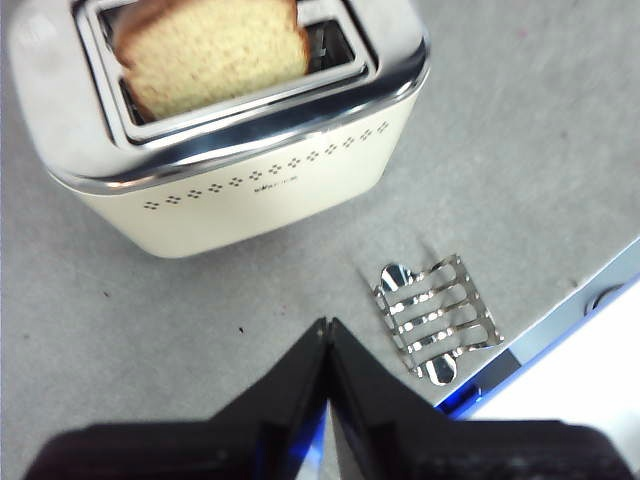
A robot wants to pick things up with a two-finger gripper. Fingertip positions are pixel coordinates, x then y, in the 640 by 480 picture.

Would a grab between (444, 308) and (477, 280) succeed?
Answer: Yes

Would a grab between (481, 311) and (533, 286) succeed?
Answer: No

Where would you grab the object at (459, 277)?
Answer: [[437, 314], [491, 291]]

